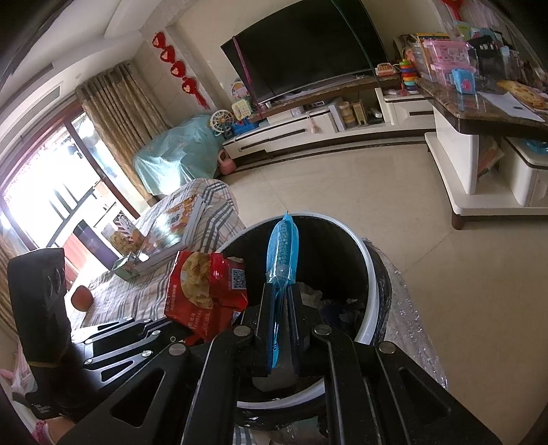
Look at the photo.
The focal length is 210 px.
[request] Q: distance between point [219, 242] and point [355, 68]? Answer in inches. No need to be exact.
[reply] 58 in
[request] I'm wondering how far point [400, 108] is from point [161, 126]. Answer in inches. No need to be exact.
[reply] 106 in
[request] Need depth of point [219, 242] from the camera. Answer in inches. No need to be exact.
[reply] 14 in
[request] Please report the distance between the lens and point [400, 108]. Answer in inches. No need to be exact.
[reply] 39 in
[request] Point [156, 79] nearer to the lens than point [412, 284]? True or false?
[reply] false
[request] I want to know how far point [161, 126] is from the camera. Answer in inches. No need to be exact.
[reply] 87 in
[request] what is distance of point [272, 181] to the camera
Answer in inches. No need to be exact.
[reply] 61 in
